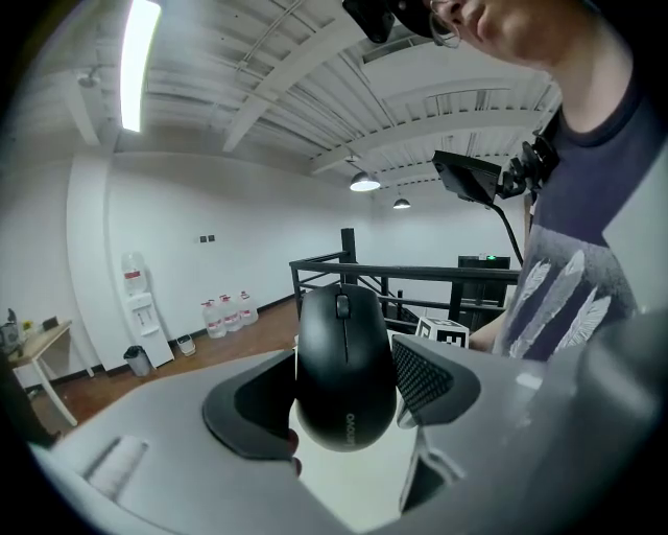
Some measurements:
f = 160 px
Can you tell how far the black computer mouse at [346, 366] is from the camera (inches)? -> 3.3 in.
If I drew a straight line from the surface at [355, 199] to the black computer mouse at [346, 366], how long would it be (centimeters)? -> 505.6 cm.
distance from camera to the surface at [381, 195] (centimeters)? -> 473.4 cm.
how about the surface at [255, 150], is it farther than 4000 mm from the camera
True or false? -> False.
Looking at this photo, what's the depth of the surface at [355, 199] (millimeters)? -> 4655 mm.
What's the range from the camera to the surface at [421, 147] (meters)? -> 2.844 m.
